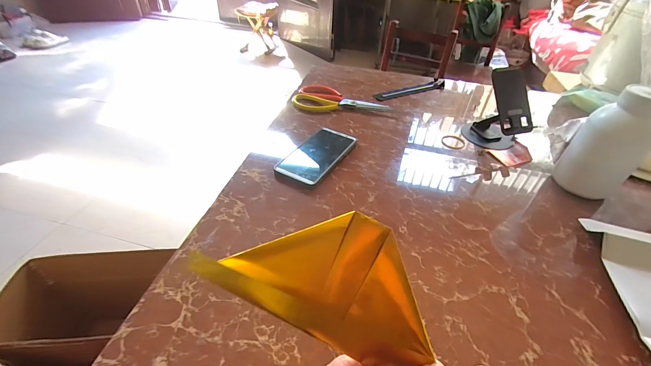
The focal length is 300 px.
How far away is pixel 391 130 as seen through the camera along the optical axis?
58.3 centimetres

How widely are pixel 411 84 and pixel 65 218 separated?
123.7cm

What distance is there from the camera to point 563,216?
0.436 m

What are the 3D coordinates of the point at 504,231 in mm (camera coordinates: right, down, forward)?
(244, 66, 410)

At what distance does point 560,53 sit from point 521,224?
1823mm

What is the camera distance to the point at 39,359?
63.1cm

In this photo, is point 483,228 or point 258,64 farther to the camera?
point 258,64

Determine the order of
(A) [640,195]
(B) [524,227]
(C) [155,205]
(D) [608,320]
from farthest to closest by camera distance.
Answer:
1. (C) [155,205]
2. (A) [640,195]
3. (B) [524,227]
4. (D) [608,320]

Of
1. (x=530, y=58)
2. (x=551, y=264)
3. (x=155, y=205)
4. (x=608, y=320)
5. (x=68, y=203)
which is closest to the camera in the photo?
(x=608, y=320)

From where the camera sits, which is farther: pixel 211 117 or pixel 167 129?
pixel 211 117

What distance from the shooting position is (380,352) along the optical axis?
204 millimetres

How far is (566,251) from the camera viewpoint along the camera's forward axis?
388mm

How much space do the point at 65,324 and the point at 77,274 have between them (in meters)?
0.113

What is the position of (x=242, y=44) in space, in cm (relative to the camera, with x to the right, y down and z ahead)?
(-65.3, -109.4, 238.0)

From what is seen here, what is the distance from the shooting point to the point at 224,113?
191.0 cm

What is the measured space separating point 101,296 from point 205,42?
2084mm

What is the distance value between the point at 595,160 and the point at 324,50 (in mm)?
2151

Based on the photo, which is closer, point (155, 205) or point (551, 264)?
point (551, 264)

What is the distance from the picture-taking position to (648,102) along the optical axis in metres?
0.378

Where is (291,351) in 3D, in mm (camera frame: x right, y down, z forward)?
(-32, 159, 286)

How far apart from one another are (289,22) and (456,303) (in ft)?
8.805

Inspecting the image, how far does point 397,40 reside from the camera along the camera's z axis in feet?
3.716

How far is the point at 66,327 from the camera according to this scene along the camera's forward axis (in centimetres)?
69.9
